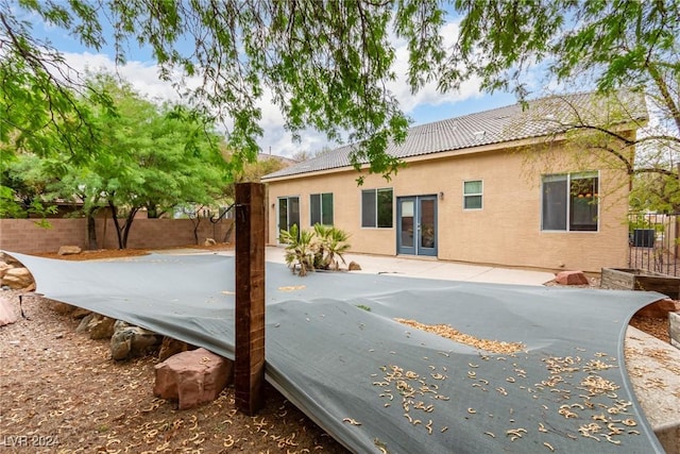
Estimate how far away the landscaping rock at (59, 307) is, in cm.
407.0
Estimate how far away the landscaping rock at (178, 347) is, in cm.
250.8
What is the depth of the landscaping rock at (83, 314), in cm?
388.5
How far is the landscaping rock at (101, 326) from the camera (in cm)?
319.5
